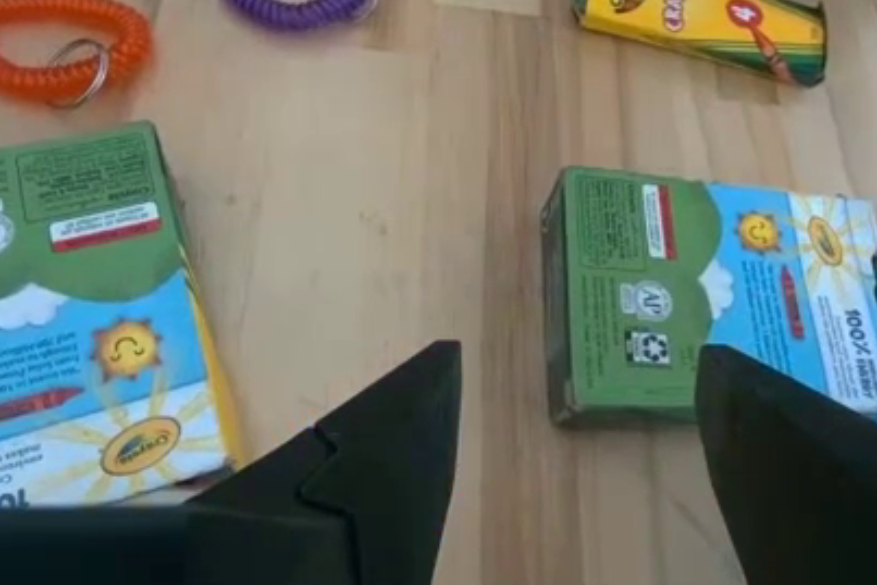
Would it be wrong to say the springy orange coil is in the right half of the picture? Yes
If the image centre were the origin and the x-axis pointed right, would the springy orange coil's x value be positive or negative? Negative
